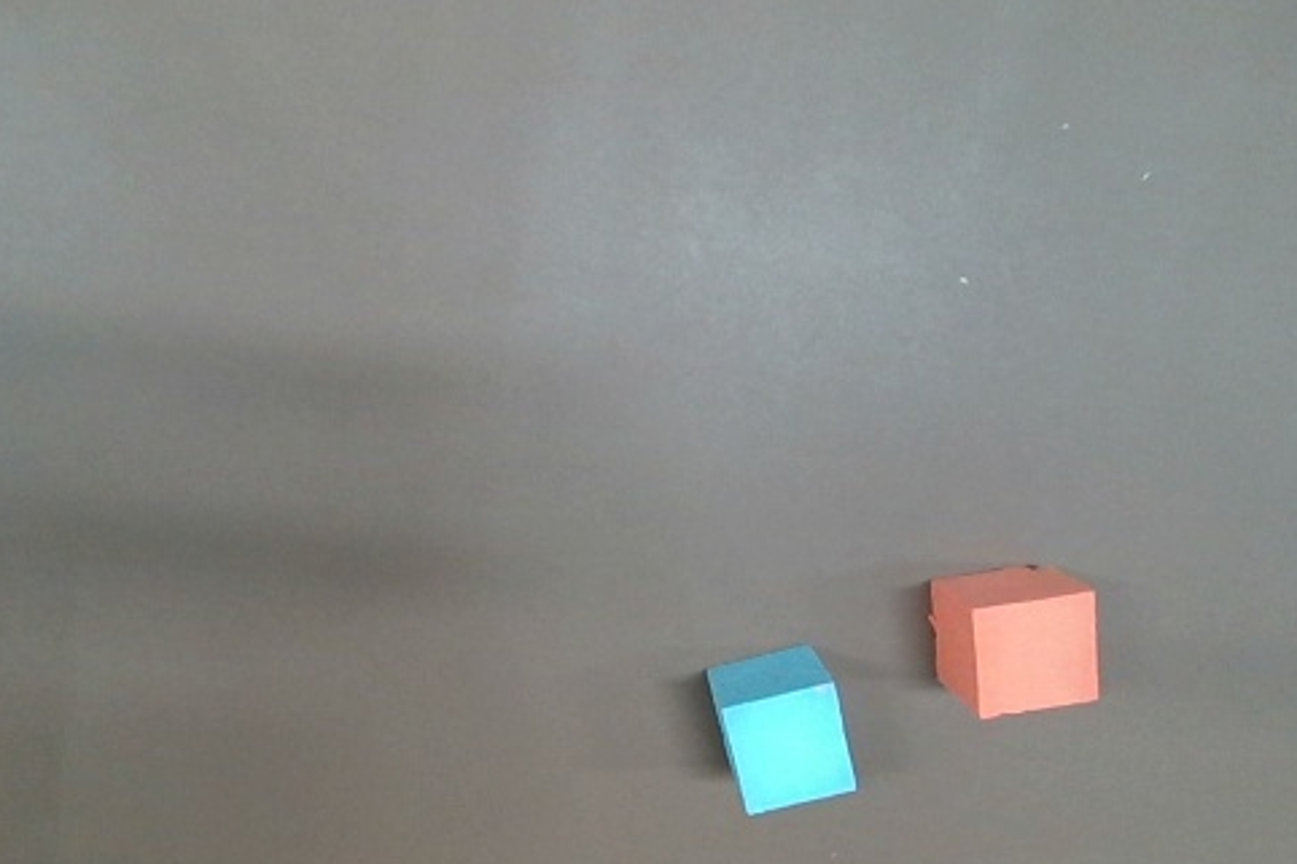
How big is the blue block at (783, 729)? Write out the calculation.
True size ~ 7.9 cm
Edge pixels: (764, 654), (801, 801)
Size in pixels = sqrt((801 - 764)**2 + (801 - 654)**2) = 152 px
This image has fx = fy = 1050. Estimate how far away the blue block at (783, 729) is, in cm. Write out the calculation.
Distance = focal length * true size / size in pixels = 1050 * 7.9 / 152 = 54.6 cm
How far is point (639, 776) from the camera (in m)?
0.591
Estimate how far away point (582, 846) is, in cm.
60.0
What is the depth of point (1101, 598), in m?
0.573
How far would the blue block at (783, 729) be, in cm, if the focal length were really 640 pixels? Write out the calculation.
Distance = focal length * true size / size in pixels = 640 * 7.9 / 152 = 33.3 cm
